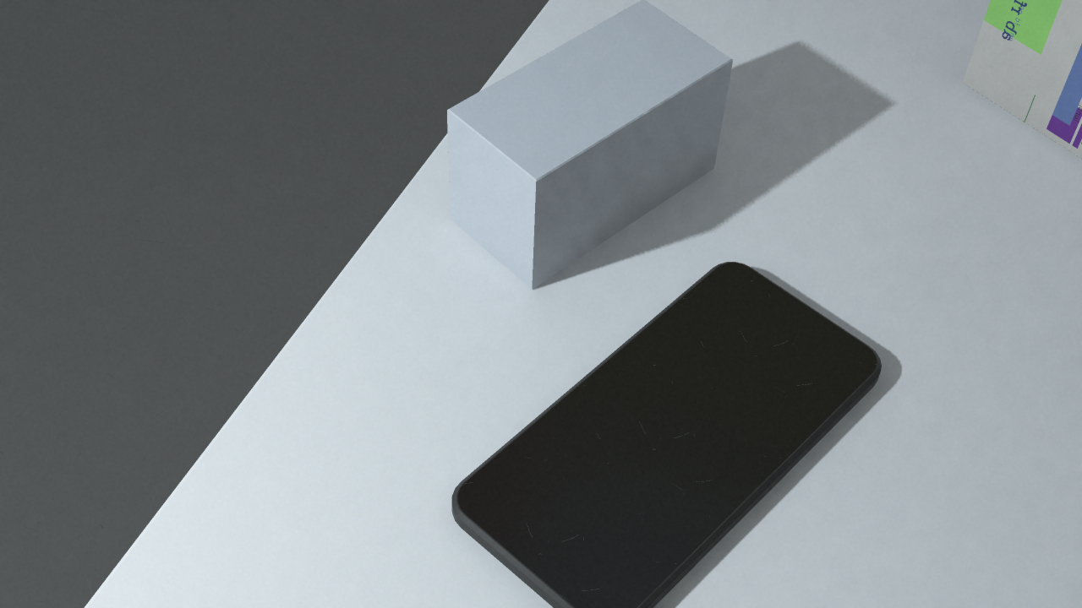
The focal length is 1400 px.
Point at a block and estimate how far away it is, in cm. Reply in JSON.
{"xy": [585, 140], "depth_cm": 50.0}
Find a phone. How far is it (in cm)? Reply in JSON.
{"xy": [665, 443], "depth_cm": 47.7}
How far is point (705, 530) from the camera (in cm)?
45.6
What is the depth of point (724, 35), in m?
0.63
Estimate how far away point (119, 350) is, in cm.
144.3
